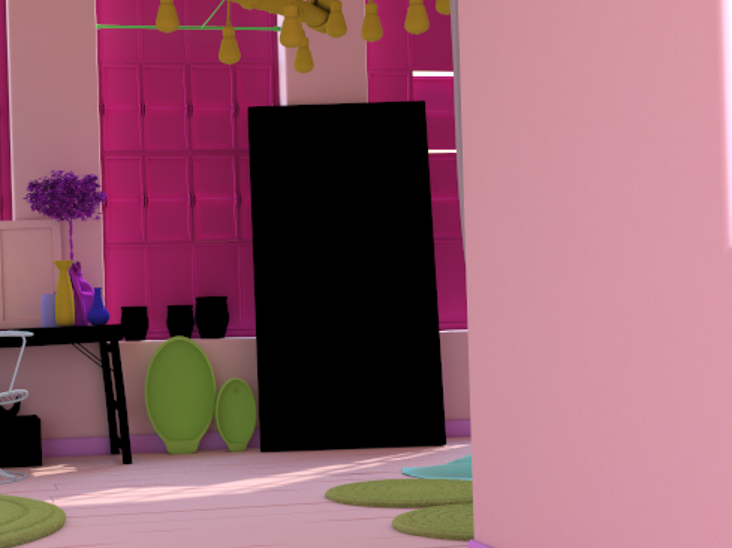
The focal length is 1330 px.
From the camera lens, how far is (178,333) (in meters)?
8.41

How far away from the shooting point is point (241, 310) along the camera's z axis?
28.6 feet

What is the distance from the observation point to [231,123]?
345 inches

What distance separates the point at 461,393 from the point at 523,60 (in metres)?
5.40

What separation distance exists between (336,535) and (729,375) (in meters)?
2.41

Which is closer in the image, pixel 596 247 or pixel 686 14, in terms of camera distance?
pixel 686 14

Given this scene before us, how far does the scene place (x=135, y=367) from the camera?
27.2 feet

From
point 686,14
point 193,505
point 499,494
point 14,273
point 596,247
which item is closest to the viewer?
point 686,14

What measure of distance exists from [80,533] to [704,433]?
9.50 feet

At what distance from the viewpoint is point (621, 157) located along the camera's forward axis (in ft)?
10.6

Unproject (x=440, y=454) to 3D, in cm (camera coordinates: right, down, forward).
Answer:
(43, 105, 782)

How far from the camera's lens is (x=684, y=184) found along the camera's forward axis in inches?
117

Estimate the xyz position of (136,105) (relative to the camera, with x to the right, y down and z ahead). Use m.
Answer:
(-1.49, -1.10, 8.58)

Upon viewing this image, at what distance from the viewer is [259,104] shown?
8.83 metres

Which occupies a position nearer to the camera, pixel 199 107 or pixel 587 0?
pixel 587 0

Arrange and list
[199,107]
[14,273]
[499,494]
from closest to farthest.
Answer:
1. [499,494]
2. [14,273]
3. [199,107]

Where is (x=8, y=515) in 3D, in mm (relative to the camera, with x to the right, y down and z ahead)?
(-1427, 967, 5165)

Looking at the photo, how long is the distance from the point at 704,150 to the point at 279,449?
555cm

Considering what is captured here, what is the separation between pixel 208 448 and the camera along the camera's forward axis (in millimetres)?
8384

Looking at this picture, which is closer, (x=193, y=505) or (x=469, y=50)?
(x=469, y=50)

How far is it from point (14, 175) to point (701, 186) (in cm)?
598

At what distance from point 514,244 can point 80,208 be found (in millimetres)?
4731

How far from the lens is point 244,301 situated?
8750 millimetres
